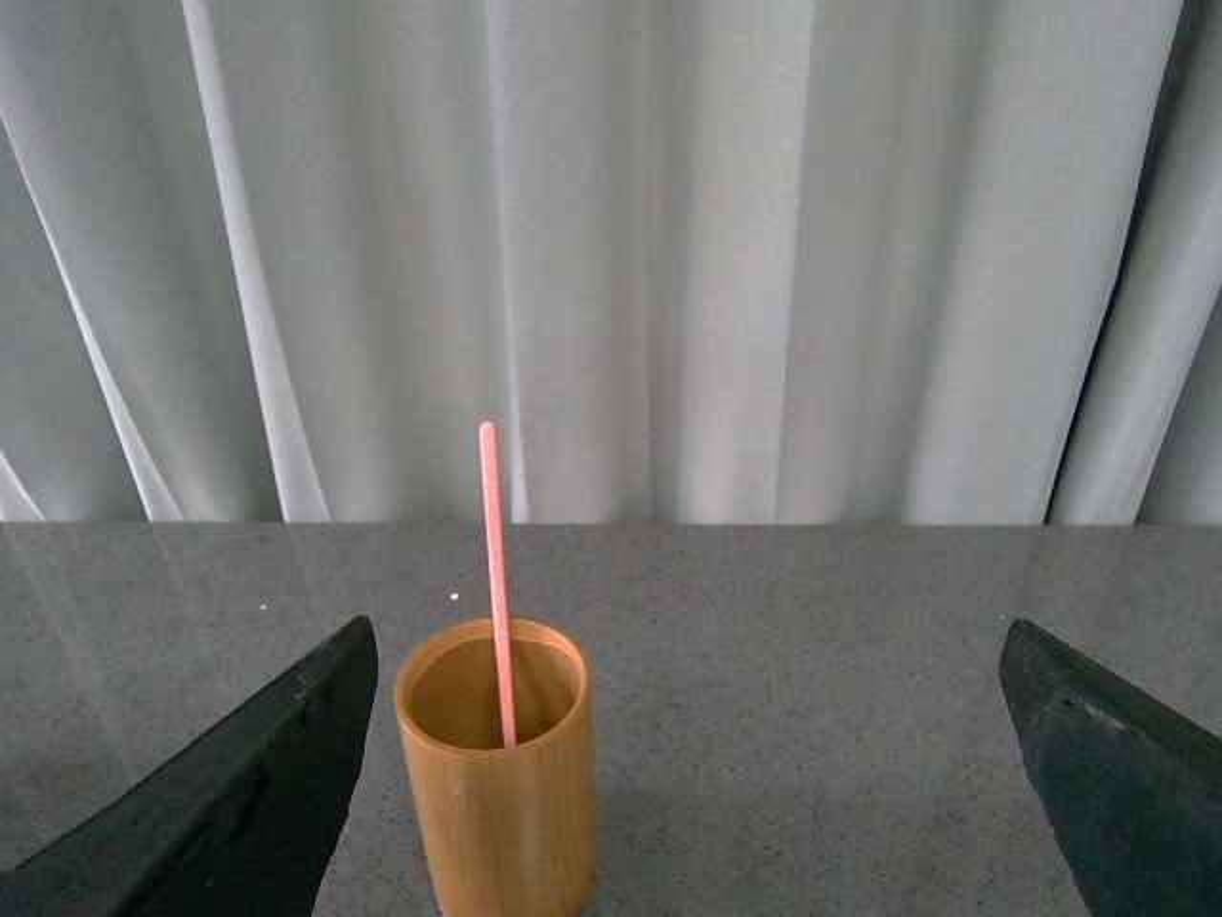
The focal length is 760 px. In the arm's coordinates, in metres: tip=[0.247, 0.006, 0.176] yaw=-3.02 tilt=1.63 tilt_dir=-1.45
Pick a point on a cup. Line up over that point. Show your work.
Cup: pixel (506, 812)
Where the gripper would land: below the picture
Error right in the picture ≈ -0.055 m
Error up in the picture ≈ 0.125 m
Picture right, in the arm's axes = (cos(yaw), sin(yaw)) = (cos(-3.02), sin(-3.02)) = (-0.993, -0.121)
Picture up, in the arm's axes = (-sin(yaw), cos(yaw)) = (0.121, -0.993)
Move = error right * picture right + error up * picture up = -0.055 * (-0.993, -0.121) + 0.125 * (0.121, -0.993) = (0.070, -0.117) m
Target = tip + move = (0.247, 0.006) + (0.070, -0.117) = (0.317, -0.111) m
Distance to move = sqrt(0.070^2 + (-0.117)^2) = 0.136 m
Lined up before moving (within 0.02 m)? 0.136 >= 0.02, so no
